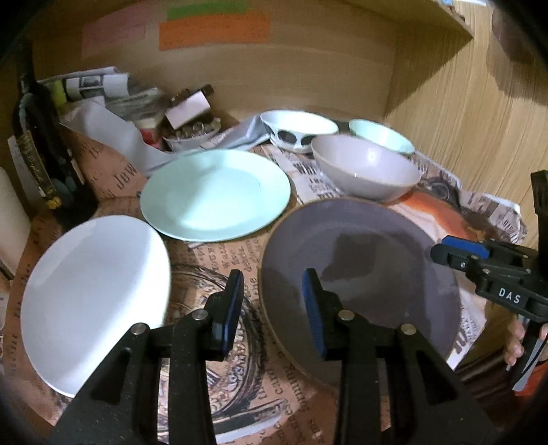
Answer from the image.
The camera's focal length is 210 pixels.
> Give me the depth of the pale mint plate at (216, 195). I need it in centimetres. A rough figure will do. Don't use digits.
twenty-five centimetres
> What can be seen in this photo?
There are several plates and bowls on a patterned cloth, a dark bottle, black gripper fingers and part of a person's hand.
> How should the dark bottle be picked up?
Grip it firmly and keep it upright.
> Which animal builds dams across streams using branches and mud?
Beavers build dams from branches and mud.
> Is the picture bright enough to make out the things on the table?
Yes, the light is good enough to see the things on the table clearly.
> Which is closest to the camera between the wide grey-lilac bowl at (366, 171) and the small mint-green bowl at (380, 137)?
the wide grey-lilac bowl
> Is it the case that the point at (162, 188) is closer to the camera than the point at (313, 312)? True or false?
false
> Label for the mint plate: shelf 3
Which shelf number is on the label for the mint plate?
The label says shelf 3.
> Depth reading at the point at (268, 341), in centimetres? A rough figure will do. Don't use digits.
thirteen centimetres
